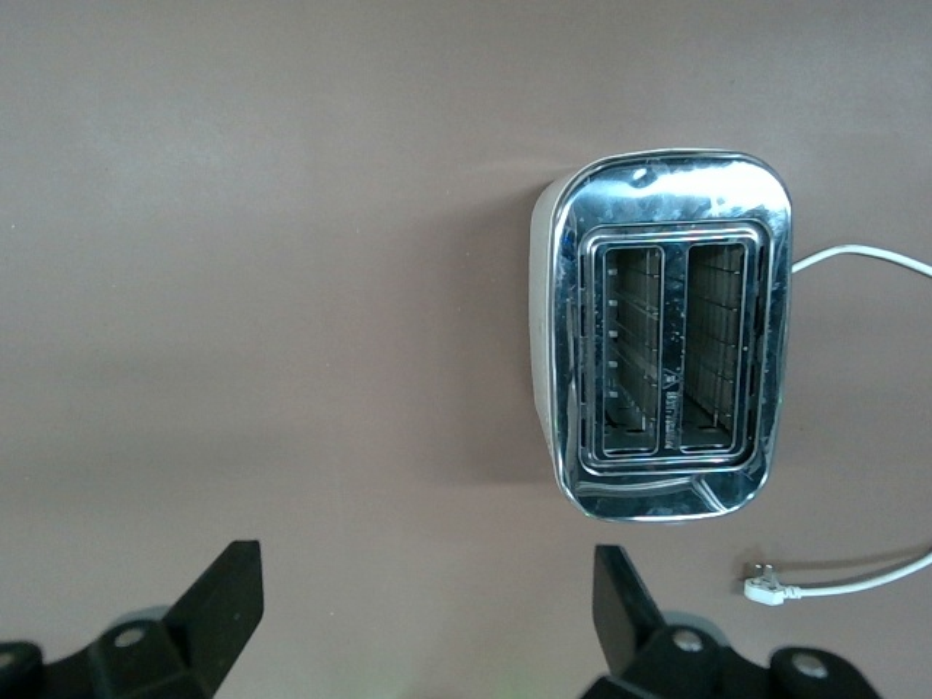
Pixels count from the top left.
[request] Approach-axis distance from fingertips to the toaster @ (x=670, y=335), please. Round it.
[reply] 8in ahead.
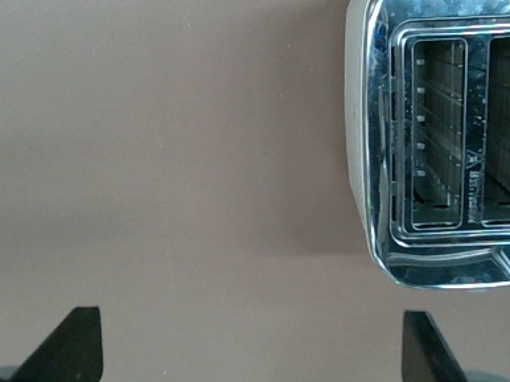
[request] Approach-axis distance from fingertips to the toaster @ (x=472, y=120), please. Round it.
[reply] 8in ahead.
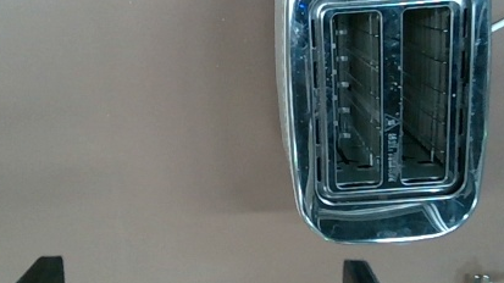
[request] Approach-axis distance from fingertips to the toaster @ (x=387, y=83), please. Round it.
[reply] 8in ahead.
